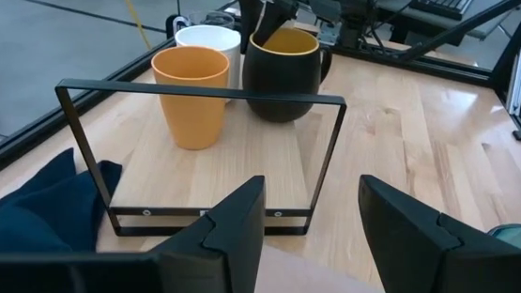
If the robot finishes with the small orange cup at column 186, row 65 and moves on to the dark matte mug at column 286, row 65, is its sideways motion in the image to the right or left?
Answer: Right
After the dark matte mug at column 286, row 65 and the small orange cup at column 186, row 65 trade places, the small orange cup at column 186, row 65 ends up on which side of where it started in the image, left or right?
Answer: Right
